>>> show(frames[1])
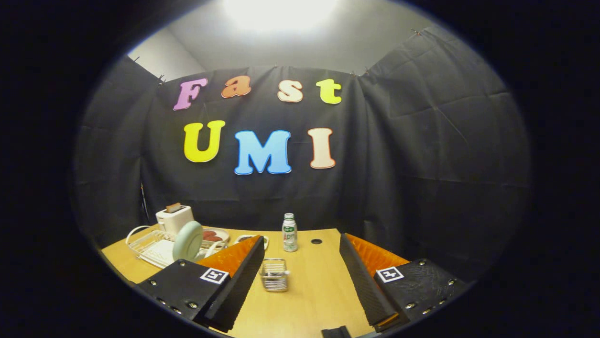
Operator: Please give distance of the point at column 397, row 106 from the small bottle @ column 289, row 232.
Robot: approx 966 mm
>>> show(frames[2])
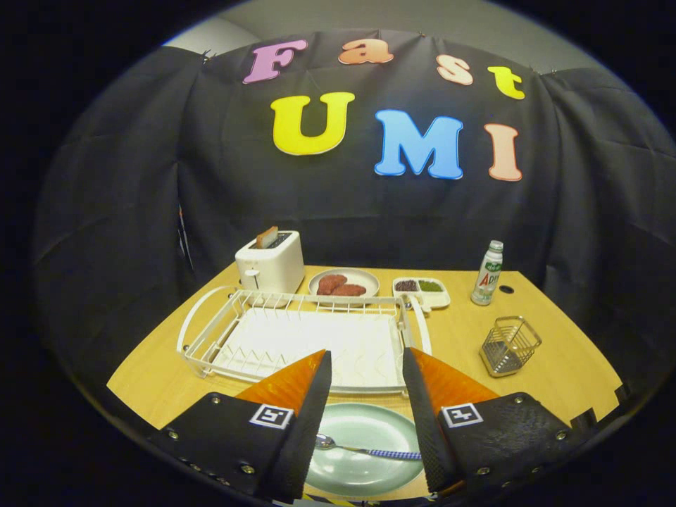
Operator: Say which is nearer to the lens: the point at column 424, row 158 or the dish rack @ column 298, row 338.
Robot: Looks like the dish rack @ column 298, row 338.
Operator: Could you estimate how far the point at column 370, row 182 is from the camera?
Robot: It's roughly 815 mm from the lens.
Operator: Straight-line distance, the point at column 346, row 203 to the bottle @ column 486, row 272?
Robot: Straight line: 561 mm.
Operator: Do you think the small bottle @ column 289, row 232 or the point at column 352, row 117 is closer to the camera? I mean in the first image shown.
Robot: The small bottle @ column 289, row 232 is nearer.
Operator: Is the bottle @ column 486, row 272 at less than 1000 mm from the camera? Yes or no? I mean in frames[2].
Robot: yes
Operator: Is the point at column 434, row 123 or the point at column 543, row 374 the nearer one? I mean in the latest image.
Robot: That's the point at column 543, row 374.
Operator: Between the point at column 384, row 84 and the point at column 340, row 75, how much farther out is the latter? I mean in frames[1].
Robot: 276 mm behind.
